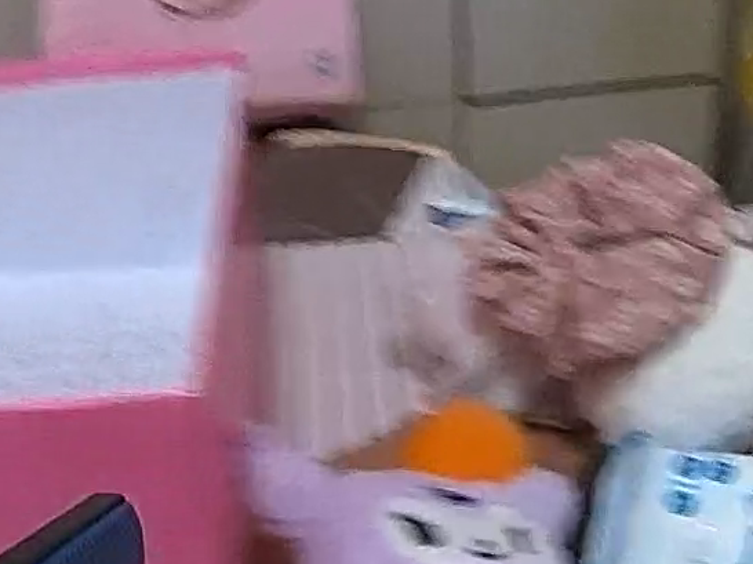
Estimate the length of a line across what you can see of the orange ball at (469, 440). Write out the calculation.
Actual size ≈ 4.1 cm
Edges: (402, 440), (530, 440)
Apparent size = 530 − 402 = 128 px
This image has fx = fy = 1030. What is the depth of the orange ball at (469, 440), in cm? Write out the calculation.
Depth = focal length × actual size / apparent size = 1030 × 4.1 / 128 = 33.0 cm
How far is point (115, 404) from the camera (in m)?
0.195
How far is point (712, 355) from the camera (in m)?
0.325
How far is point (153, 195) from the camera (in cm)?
47.1
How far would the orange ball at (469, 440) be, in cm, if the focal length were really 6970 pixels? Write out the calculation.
Depth = focal length × actual size / apparent size = 6970 × 4.1 / 128 = 223.3 cm
